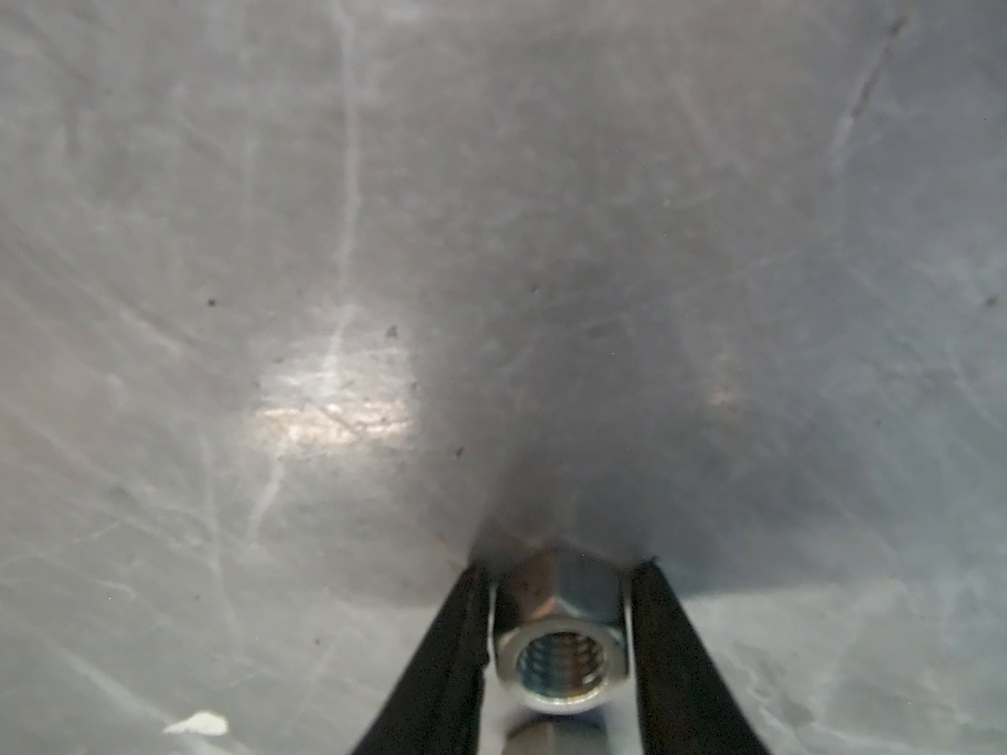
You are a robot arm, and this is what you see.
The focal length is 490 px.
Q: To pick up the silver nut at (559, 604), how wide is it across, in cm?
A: Approximately 2.3 centimeters.
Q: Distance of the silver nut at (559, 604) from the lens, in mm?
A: It's roughly 85 millimeters from the lens.
